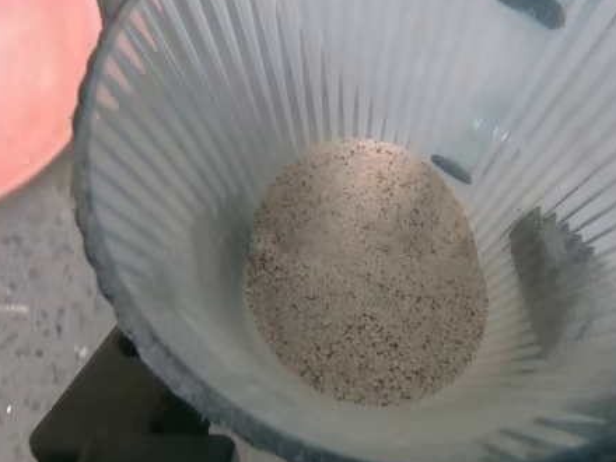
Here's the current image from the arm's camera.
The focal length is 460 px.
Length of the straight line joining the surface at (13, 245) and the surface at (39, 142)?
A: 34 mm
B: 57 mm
B
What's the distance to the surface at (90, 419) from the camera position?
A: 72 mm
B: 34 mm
A
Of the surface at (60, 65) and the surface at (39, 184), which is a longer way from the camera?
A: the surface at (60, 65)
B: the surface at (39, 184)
B
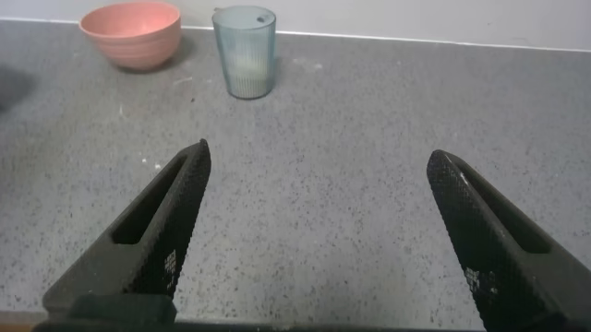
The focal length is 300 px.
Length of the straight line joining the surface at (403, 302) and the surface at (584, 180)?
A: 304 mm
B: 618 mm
A
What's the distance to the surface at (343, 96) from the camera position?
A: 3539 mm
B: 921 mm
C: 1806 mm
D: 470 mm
D
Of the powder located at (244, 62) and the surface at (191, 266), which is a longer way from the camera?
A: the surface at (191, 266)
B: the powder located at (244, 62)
B
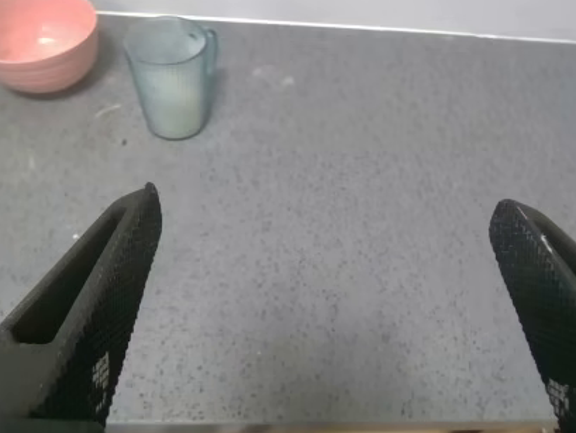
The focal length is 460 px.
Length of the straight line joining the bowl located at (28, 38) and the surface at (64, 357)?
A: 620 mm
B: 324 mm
A
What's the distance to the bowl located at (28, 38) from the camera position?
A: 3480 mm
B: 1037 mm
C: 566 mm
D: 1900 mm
C
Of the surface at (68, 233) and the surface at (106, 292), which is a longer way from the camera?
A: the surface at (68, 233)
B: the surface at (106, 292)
A
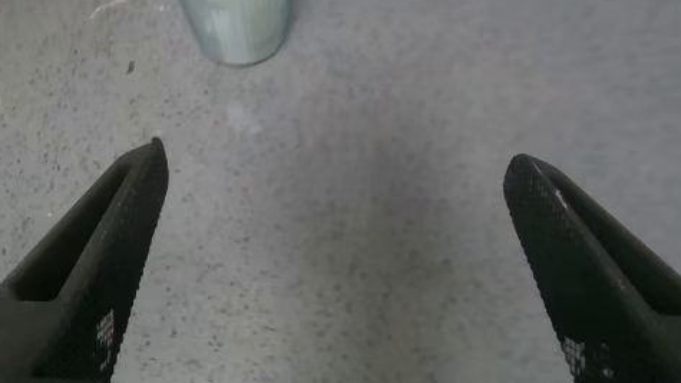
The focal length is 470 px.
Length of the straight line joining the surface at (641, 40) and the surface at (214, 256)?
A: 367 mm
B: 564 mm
A
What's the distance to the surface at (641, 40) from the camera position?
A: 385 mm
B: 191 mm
A
